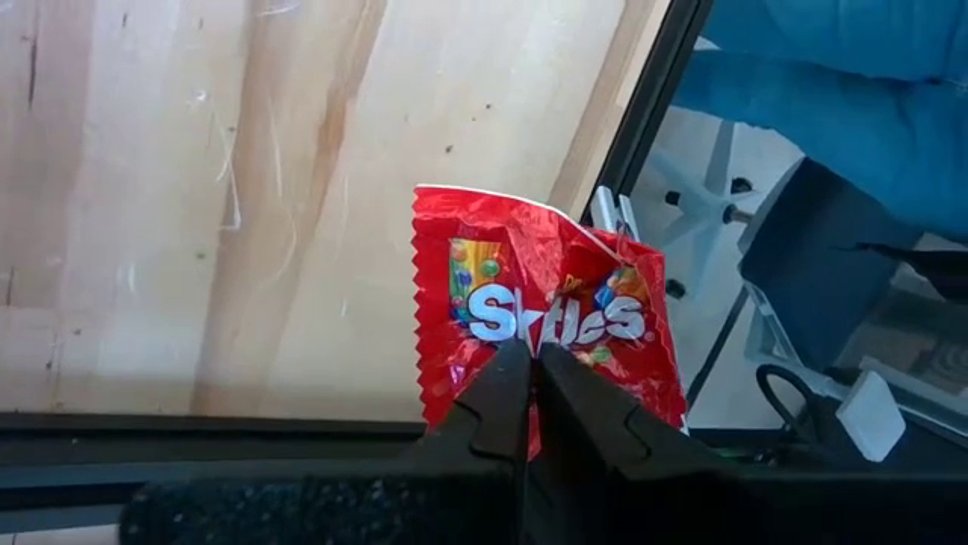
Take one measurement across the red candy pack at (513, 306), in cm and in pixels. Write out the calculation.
True size ~ 5.5 cm
Opposite edges: (417, 306), (664, 307)
Apparent size = sqrt((664 - 417)**2 + (307 - 306)**2) = 247 px
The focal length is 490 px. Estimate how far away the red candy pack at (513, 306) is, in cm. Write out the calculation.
Depth = focal length * true size / apparent size = 490 * 5.5 / 247 = 10.9 cm
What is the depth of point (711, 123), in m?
1.367
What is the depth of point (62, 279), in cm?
11.8
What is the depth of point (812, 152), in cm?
81.8
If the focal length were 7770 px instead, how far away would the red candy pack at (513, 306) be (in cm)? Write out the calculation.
Depth = focal length * true size / apparent size = 7770 * 5.5 / 247 = 173.0 cm
